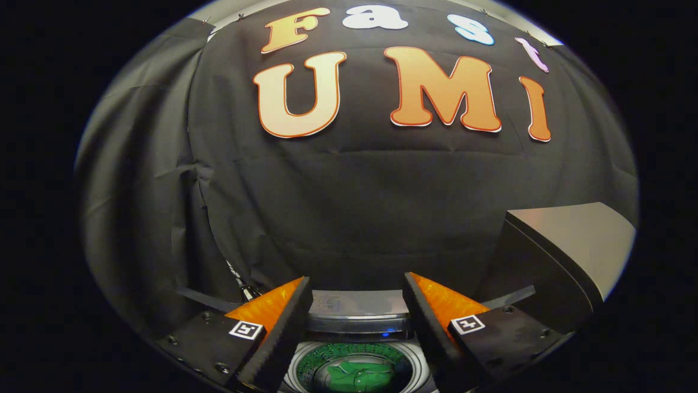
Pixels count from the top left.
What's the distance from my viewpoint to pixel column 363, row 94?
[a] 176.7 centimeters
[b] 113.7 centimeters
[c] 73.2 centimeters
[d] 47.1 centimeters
d
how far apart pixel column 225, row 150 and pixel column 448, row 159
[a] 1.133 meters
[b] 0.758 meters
b
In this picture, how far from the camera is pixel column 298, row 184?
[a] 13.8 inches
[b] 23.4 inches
b
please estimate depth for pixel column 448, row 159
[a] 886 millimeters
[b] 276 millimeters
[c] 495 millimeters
c
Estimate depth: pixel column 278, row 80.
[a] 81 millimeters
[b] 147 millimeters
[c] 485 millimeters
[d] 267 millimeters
c
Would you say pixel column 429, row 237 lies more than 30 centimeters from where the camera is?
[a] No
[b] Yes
b
